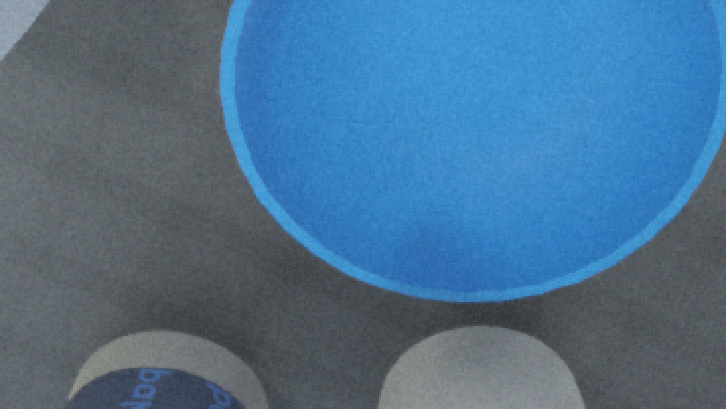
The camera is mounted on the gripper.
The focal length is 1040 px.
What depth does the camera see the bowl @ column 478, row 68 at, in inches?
9.7 in
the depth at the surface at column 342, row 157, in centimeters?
25.2 cm
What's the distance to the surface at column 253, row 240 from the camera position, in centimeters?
28.1 cm
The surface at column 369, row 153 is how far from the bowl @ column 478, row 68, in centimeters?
3.4 cm
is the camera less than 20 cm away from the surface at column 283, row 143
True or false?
false
